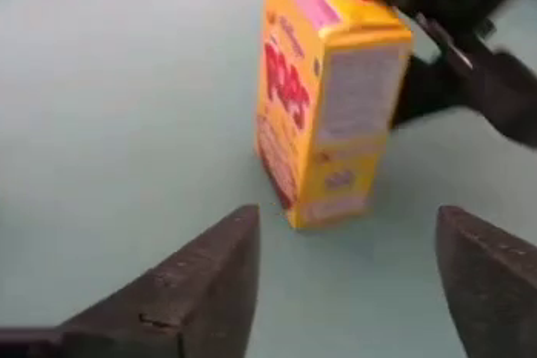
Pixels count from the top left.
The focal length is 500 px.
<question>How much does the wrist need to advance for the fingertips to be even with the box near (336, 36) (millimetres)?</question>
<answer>104 millimetres</answer>
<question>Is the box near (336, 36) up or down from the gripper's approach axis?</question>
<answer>up</answer>
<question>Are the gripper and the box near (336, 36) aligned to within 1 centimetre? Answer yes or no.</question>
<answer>no</answer>
